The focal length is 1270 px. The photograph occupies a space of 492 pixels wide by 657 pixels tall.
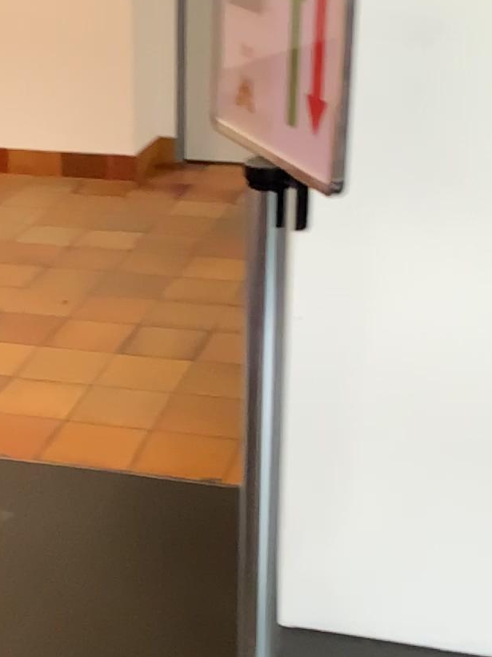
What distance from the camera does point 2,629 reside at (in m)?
2.51

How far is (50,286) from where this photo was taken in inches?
173

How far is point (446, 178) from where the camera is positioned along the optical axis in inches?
85.6

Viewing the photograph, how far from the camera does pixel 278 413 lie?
1.98 metres

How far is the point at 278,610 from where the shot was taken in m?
2.39

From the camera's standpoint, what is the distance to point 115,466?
10.4ft

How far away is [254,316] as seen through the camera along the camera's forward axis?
1899 millimetres

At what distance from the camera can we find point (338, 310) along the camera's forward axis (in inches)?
90.1

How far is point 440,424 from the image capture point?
2.33 meters
